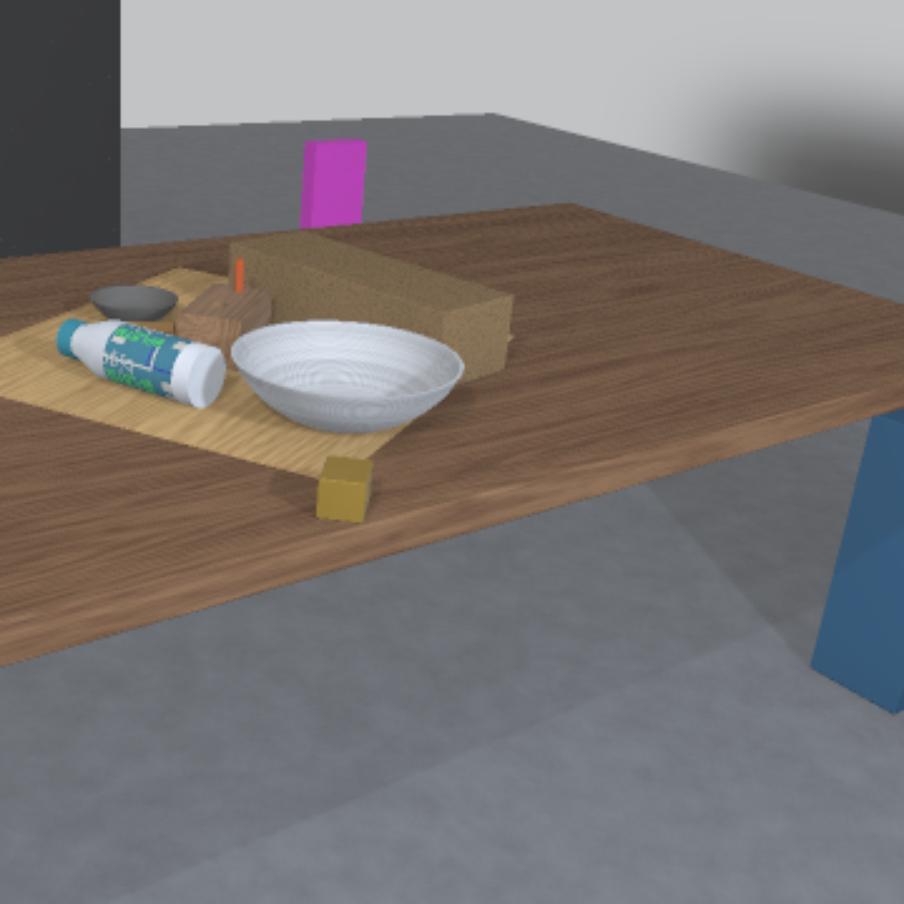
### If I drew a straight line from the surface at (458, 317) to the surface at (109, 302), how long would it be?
32.8 cm

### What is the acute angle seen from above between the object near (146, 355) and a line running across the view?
27°

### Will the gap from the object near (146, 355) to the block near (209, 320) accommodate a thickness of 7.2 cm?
No

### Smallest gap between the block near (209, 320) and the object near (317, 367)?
2.7 cm

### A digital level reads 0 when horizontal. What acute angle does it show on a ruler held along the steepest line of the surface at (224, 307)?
2°

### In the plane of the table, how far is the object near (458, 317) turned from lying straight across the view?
39°

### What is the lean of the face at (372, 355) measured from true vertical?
41°

